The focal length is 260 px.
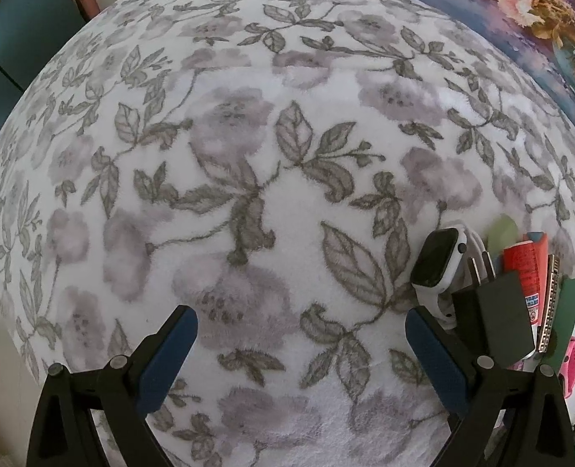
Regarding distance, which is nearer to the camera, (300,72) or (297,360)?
(297,360)

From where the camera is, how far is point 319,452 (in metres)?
0.120

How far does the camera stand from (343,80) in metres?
0.173

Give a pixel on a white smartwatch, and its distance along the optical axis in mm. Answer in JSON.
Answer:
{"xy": [436, 258], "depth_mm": 124}

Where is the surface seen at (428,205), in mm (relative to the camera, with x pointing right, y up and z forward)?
(94, 19, 152)

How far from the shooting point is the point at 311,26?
0.193 m

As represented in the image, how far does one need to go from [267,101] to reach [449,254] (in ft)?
0.515

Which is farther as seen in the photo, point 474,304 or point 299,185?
point 299,185

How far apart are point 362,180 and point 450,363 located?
0.393 ft

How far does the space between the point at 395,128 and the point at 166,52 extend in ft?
0.761

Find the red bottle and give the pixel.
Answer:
[521,270]

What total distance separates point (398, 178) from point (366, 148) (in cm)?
2.9

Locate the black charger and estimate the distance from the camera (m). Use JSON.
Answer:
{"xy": [497, 316], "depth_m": 0.092}

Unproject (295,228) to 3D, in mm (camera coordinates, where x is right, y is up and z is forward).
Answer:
(5, 3, 151)

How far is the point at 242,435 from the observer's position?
123 millimetres

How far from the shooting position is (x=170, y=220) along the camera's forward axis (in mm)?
154

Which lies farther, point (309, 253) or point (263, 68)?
point (263, 68)

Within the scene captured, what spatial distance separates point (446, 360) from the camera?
68mm

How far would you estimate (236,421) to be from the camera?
12.6 centimetres

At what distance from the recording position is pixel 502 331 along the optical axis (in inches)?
3.49
